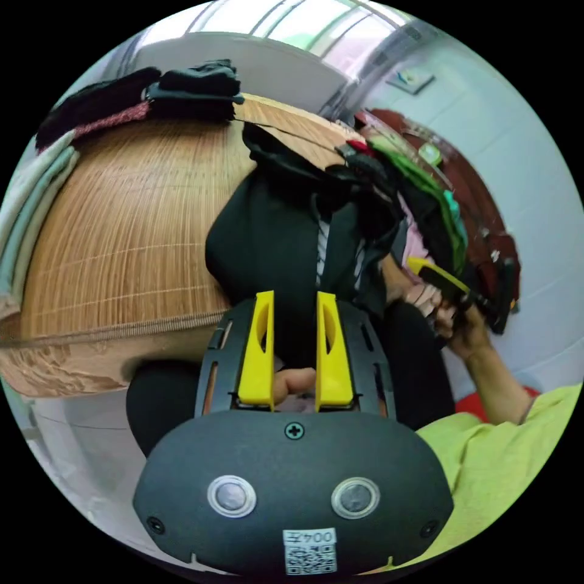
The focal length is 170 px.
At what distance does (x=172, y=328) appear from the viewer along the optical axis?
18.2 cm

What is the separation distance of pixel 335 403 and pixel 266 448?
1.31 inches

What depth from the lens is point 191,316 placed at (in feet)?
0.652

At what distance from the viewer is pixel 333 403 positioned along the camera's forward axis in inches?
2.42

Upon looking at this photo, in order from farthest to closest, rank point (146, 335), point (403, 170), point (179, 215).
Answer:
point (403, 170), point (179, 215), point (146, 335)

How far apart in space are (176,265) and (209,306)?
0.262ft

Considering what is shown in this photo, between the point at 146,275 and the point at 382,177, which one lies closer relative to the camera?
the point at 146,275

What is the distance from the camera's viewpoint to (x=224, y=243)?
8.83 inches

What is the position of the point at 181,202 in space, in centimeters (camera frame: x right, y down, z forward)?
(-20.4, -17.2, 24.5)

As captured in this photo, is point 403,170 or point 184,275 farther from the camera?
point 403,170

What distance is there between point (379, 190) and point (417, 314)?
57.4 cm

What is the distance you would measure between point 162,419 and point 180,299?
158mm

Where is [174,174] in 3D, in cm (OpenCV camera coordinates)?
(-25.5, -26.1, 25.5)

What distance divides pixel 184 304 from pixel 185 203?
0.194m

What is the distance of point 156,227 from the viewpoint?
209 millimetres

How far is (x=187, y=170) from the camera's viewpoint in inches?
10.82

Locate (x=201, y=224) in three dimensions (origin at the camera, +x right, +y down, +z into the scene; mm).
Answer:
(-156, -124, 250)

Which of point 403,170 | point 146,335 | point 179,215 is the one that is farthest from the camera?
point 403,170

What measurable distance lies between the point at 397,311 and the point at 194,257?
476mm

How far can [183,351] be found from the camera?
200 mm

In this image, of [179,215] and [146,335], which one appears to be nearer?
[146,335]

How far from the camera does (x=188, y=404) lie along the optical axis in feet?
0.538

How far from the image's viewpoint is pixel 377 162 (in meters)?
0.632
